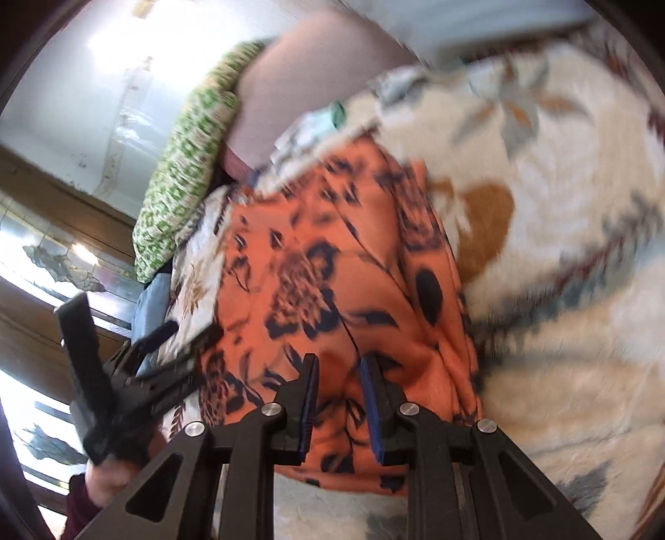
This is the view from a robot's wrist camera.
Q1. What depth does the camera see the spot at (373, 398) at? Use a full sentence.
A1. The distance from the camera to the spot at (373, 398) comes out to 85 millimeters.

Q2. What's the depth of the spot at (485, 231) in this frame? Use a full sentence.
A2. The spot at (485, 231) lies at roughly 161 millimeters from the camera.

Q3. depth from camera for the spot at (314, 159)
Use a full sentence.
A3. The spot at (314, 159) appears at a camera distance of 369 millimeters.

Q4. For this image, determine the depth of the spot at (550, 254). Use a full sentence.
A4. Seen from the camera, the spot at (550, 254) lies at a depth of 120 millimeters.

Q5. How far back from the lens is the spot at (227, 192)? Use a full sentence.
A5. From the lens, the spot at (227, 192) is about 562 millimeters away.

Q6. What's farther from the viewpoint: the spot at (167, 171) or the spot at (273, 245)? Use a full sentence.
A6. In terms of distance to the camera, between the spot at (167, 171) and the spot at (273, 245) the larger belongs to the spot at (167, 171).

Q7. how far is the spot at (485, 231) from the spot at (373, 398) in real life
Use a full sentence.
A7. Going straight from the spot at (373, 398) to the spot at (485, 231) covers 148 millimeters.

